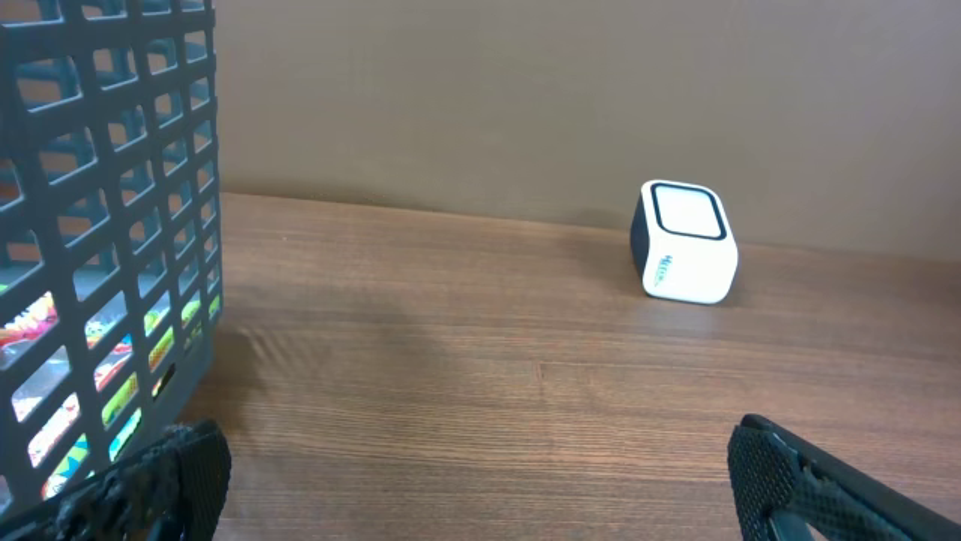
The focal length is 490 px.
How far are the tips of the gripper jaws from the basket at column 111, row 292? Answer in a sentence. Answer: I'd put it at 16.9 cm.
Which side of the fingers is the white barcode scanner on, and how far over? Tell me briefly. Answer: 19.8 cm right, roughly.
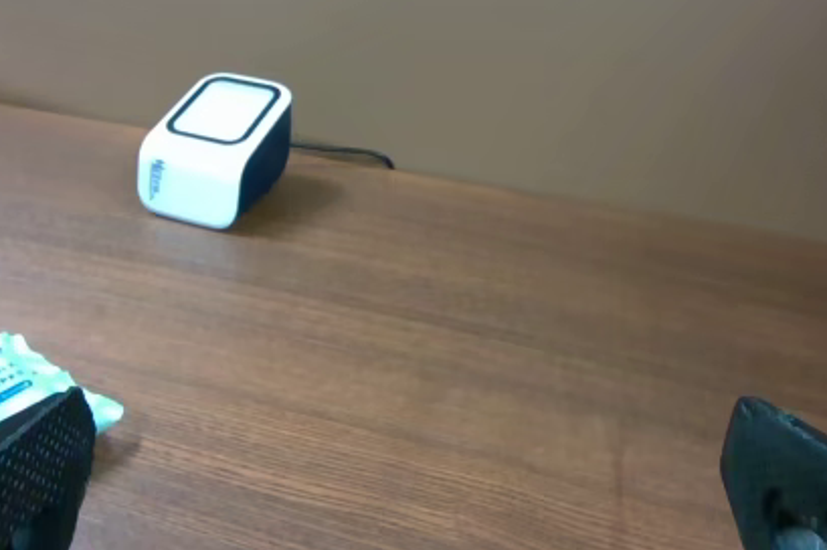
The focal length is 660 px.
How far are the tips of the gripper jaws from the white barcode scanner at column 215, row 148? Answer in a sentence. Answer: I'd put it at 43.1 cm.
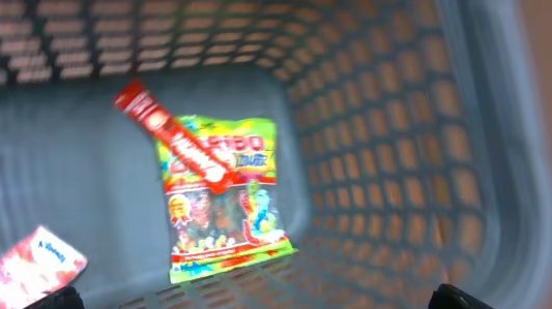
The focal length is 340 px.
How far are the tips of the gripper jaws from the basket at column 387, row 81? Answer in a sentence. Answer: I'd put it at 26.5 cm.
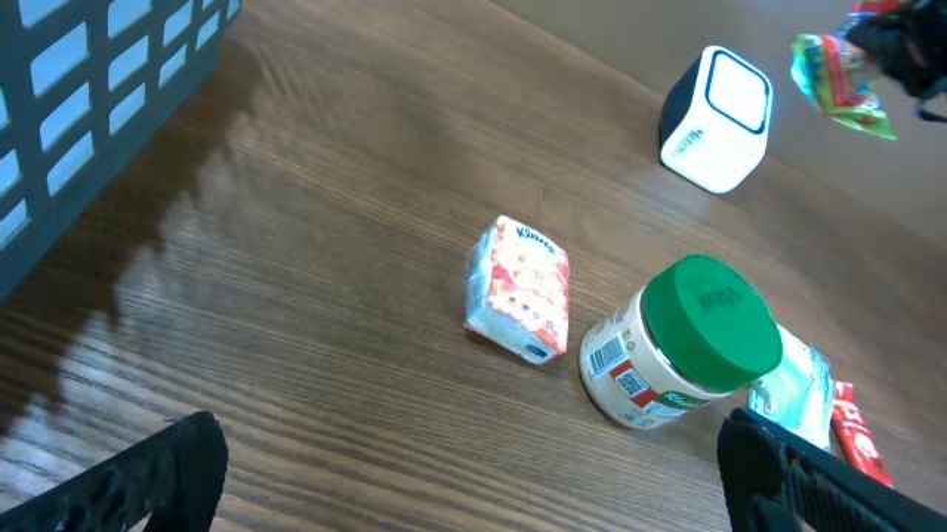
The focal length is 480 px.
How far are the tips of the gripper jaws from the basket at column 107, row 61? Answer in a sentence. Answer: I'd put it at 17.6 cm.
